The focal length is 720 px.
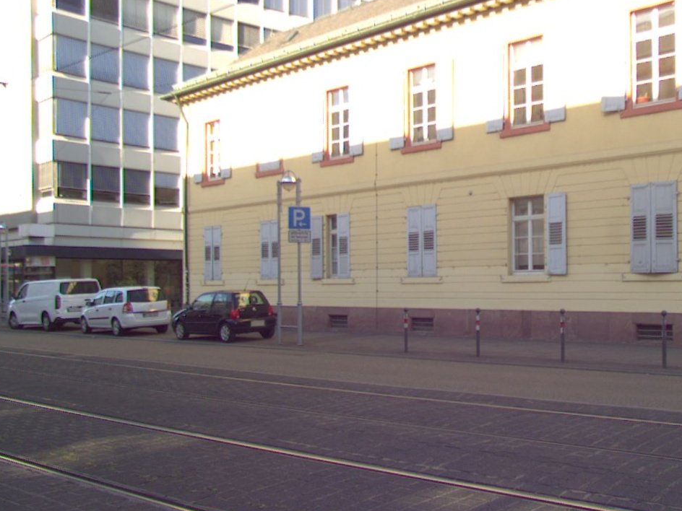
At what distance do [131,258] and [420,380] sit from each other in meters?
31.5

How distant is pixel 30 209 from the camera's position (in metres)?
40.5

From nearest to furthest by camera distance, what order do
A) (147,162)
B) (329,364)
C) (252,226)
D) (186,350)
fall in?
(329,364) < (186,350) < (252,226) < (147,162)

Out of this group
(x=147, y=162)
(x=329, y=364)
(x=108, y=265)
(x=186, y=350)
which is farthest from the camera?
(x=108, y=265)

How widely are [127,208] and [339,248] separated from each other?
22237mm

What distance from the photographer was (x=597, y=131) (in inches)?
665

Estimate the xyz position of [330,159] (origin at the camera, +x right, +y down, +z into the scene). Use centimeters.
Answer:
(-28, -308, 2408)

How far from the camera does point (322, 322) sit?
78.1ft

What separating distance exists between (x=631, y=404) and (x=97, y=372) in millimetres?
9376

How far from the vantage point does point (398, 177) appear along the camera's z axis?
2158 centimetres

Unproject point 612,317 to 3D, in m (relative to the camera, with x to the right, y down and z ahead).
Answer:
(6.44, 1.44, 16.45)

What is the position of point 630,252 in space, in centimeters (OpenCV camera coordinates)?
(679, -7, 1623)

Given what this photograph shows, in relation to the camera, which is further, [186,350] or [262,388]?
[186,350]

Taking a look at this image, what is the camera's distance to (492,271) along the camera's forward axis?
19.0 meters

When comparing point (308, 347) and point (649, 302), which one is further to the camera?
point (308, 347)

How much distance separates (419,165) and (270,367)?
28.2ft

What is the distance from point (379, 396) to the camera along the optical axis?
9.35 m

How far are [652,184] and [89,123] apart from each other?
32861mm

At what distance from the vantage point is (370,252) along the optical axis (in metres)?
22.4

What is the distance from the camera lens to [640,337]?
16065 millimetres

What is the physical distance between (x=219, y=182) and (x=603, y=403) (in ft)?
70.3

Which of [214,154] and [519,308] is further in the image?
[214,154]

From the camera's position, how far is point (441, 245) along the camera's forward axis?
20.3 meters
